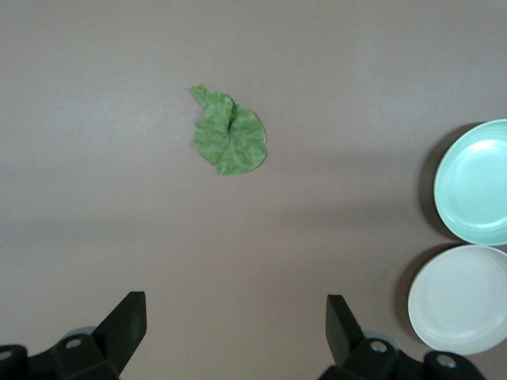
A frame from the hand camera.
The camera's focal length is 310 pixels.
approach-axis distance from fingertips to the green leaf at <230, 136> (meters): 0.321
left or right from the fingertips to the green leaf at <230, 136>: left
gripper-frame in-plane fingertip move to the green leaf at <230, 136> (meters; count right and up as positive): [-0.030, 0.122]
